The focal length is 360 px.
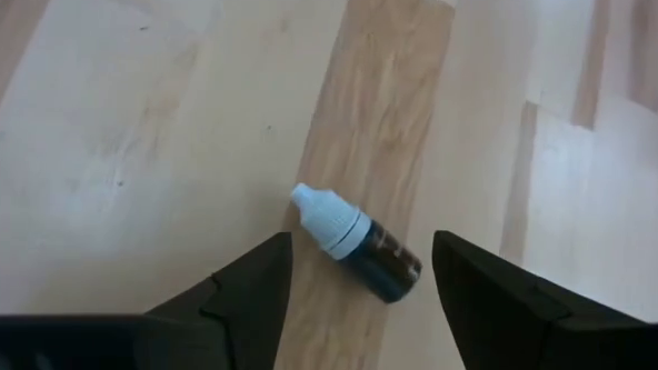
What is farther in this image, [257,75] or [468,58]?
[468,58]

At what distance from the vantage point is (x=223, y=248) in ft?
0.385

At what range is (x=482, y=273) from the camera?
77 mm

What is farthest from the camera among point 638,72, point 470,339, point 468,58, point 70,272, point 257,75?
point 638,72

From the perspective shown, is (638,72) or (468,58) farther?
(638,72)

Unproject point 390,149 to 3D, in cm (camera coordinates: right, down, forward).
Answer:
(2.4, -1.4, 13.9)

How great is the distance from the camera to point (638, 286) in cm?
17.3

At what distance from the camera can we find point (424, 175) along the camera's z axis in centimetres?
14.2

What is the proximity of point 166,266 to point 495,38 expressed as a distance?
16.2cm

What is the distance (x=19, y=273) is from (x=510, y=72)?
0.194 metres

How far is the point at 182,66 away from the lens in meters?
0.119

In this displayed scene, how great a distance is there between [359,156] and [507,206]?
7.1cm

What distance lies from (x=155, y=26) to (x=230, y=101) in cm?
3.4

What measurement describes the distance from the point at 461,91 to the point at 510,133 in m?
0.030

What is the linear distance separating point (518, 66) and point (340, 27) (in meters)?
0.086

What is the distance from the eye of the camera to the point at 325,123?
5.18 inches

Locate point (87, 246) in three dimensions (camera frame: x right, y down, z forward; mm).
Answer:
(-71, 18, 106)

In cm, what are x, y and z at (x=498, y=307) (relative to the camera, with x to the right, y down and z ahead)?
(3.4, 2.4, 7.1)

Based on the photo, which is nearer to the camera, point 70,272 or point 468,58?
point 70,272

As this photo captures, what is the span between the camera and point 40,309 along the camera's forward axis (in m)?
0.101

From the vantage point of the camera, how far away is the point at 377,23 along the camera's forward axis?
142 mm

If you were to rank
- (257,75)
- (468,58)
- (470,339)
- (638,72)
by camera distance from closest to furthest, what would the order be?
(470,339) → (257,75) → (468,58) → (638,72)

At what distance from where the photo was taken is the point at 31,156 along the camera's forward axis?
0.104 m
